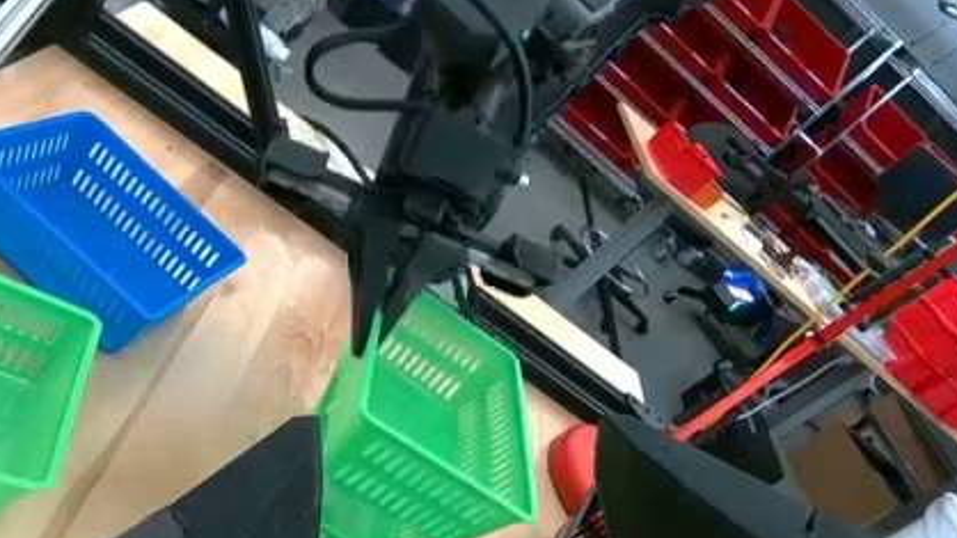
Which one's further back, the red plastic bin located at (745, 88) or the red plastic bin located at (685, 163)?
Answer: Of the red plastic bin located at (745, 88) and the red plastic bin located at (685, 163), the one sitting further away is the red plastic bin located at (745, 88).
